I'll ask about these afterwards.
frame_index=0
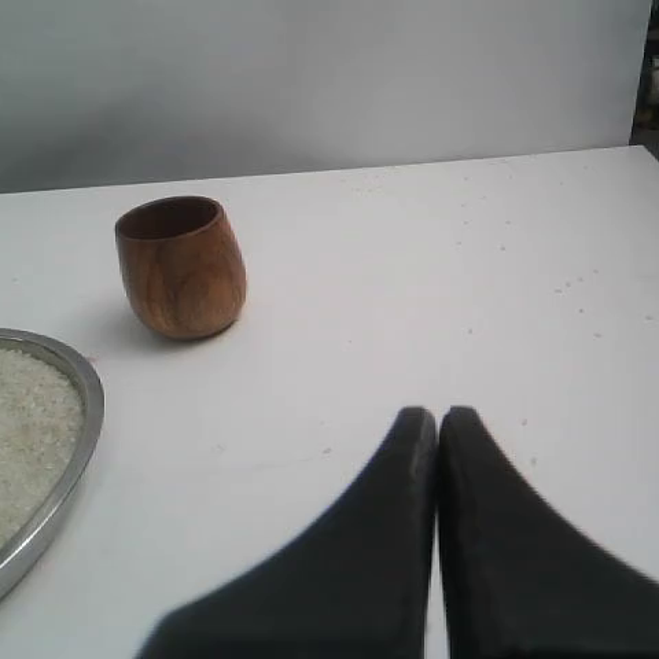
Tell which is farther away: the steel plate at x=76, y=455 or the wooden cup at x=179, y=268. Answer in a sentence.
It would be the wooden cup.
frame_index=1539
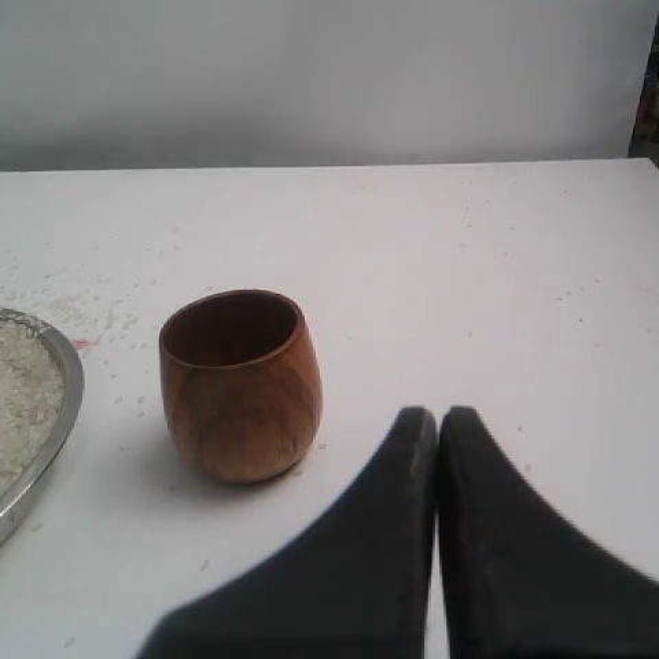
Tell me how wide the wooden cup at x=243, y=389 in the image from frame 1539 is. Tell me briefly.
About 7.5 centimetres.
